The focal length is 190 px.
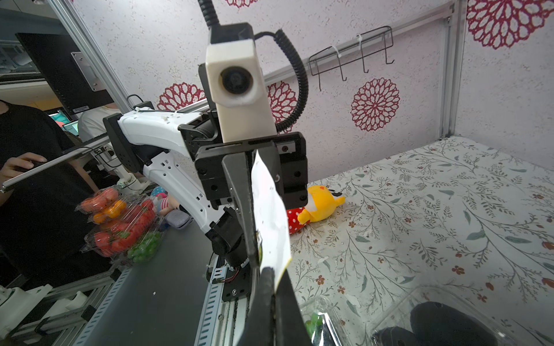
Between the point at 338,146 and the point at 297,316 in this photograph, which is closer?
the point at 297,316

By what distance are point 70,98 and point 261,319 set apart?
87.5 cm

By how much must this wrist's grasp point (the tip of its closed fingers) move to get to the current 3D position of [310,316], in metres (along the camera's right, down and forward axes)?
(0.061, 0.184, 0.236)

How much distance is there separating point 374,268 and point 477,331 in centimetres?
17.4

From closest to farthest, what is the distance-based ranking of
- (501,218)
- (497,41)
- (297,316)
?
(297,316) < (501,218) < (497,41)

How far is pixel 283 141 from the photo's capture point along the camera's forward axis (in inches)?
6.88

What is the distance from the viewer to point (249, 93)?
0.466ft

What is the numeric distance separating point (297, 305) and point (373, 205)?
544 millimetres

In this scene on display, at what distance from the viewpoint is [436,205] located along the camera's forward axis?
1.556 feet

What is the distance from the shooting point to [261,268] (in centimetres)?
8.9

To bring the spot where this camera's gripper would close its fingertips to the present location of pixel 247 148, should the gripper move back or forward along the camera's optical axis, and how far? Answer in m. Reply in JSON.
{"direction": "forward", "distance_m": 0.067}

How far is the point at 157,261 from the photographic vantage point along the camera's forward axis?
651mm

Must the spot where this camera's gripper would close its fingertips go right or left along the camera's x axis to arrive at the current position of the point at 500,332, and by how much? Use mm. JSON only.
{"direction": "right", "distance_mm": 322}

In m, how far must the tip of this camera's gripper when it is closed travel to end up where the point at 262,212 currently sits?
0.032

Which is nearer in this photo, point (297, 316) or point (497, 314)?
point (297, 316)

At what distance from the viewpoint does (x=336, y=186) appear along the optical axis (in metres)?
0.662

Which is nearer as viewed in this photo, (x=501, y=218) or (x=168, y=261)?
(x=501, y=218)

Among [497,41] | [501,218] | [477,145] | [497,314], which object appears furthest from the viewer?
[477,145]

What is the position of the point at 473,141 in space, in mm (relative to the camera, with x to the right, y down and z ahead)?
(631, -82, 612)

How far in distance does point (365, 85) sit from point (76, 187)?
1146 millimetres

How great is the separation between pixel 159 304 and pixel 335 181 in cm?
62.0

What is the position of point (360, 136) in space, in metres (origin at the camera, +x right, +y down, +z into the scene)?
(0.325, -0.117, 0.735)

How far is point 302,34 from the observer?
582 millimetres

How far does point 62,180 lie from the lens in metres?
0.728

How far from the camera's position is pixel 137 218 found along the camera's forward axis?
0.676m

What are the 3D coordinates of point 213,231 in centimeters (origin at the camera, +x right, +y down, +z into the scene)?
(-13.6, 12.7, 42.8)

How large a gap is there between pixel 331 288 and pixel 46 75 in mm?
930
